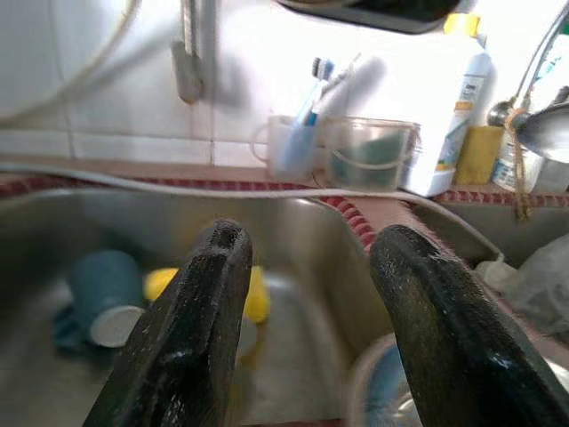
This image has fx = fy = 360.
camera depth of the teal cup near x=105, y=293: 37.9cm
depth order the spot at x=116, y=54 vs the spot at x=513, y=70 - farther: The spot at x=513, y=70
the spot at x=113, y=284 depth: 38.6cm
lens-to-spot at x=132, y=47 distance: 43.4cm
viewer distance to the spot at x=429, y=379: 7.0cm
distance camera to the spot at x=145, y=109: 46.9cm
